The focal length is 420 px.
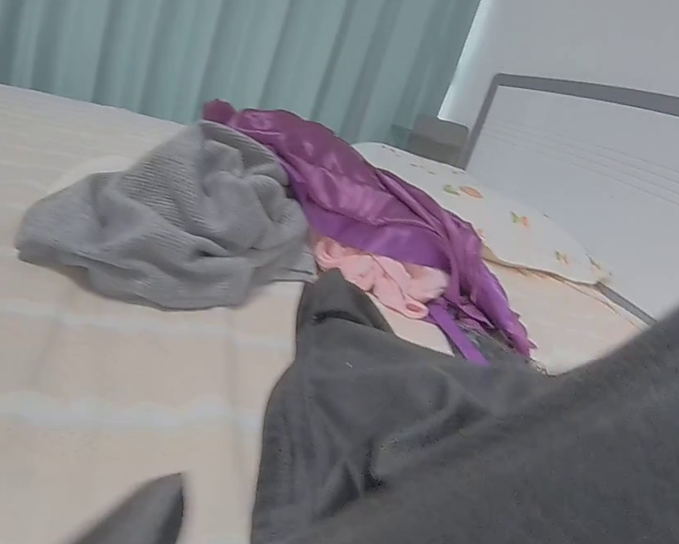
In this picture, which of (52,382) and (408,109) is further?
(408,109)

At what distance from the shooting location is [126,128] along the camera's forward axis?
78.6 cm

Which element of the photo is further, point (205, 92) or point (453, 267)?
point (205, 92)

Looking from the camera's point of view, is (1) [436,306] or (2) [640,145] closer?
(1) [436,306]

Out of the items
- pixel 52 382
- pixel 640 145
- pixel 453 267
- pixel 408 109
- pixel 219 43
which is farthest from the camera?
pixel 408 109

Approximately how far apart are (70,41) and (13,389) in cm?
146.1

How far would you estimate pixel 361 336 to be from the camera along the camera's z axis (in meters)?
0.294

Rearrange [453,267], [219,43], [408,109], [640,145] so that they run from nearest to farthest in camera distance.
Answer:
[453,267] < [640,145] < [219,43] < [408,109]

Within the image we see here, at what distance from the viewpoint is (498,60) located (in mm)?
1339

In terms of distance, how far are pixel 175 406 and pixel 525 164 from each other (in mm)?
1151

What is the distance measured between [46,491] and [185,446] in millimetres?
64

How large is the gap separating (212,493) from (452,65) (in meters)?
1.762

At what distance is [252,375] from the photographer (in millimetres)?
245

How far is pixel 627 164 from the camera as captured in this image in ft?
2.700

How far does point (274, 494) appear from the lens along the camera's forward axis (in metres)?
0.181

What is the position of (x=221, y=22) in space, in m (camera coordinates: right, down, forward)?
(-0.380, -0.839, 1.254)

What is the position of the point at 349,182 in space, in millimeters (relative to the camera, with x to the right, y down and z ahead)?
(10, -88, 415)

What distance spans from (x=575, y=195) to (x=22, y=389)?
108.1 centimetres

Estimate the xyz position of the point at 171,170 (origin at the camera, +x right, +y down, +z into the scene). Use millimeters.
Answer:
(-117, -71, 276)

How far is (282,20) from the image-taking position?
1309mm

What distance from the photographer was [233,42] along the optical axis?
4.252 ft

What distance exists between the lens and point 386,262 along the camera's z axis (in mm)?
425

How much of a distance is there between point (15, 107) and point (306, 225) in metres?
0.753
